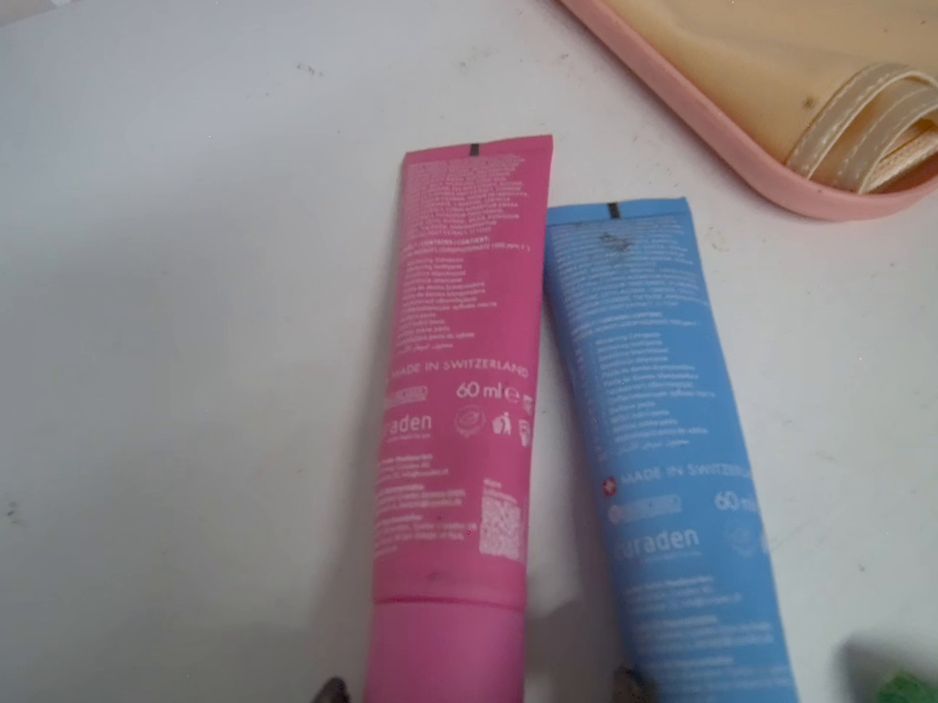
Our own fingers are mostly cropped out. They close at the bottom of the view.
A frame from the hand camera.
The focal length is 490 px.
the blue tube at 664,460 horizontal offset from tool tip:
38 millimetres right.
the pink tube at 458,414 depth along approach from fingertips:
29 millimetres.
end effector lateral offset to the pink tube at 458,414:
4 millimetres left.
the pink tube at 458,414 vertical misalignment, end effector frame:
43 millimetres up.
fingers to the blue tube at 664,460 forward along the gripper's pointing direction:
23 millimetres.
